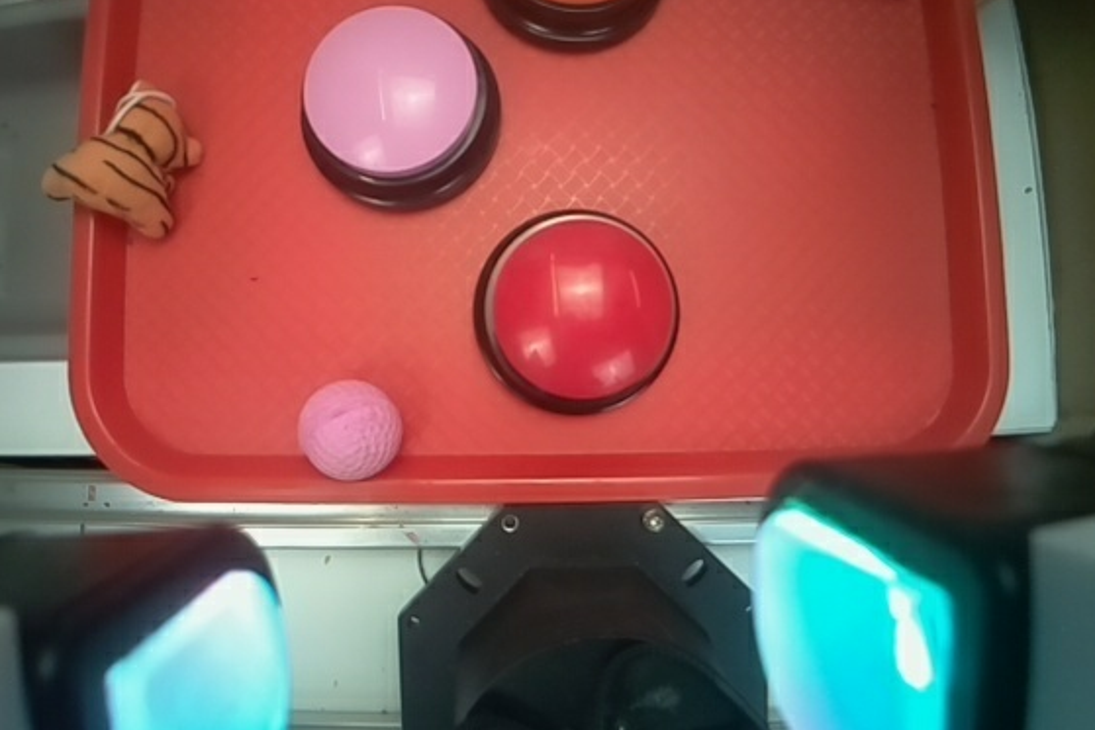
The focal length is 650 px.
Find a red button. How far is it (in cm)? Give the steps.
Position in the image: (580, 306)
Endpoints: (507, 384), (649, 242)
Size in pixels = sqrt((649 - 507)**2 + (384 - 242)**2) = 201 px
Physical size ~ 7.9 cm
Depth = focal length * physical size / size in pixels = 650 * 7.9 / 201 = 25.5 cm
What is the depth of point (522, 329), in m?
0.249
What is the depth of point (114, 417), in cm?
26.9
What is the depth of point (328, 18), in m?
0.287
